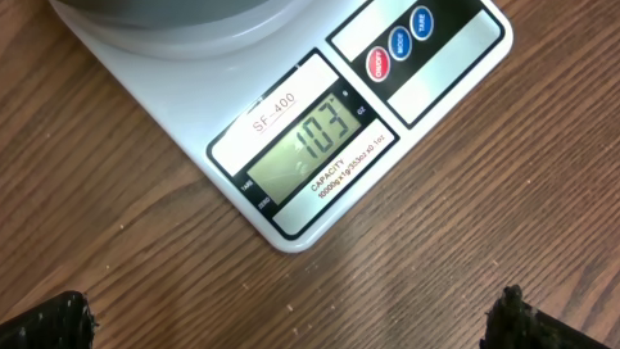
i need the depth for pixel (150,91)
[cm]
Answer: Approximately 17.6 cm.
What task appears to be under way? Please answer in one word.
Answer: Weighing
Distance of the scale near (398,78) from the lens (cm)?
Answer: Roughly 18.8 cm from the viewpoint.
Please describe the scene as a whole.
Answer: A white digital kitchen scale labelled SF-400 rests at an angle on a brown wood-grain surface, and its display reads 103. A rounded grey object, only partly visible, sits on the scale at the top of the view. Two dark gripper tips appear at the lower corners.
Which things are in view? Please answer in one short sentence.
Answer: A digital kitchen scale with a rounded grey object on it, a brown wood-grain surface, and two black gripper tips are in view.
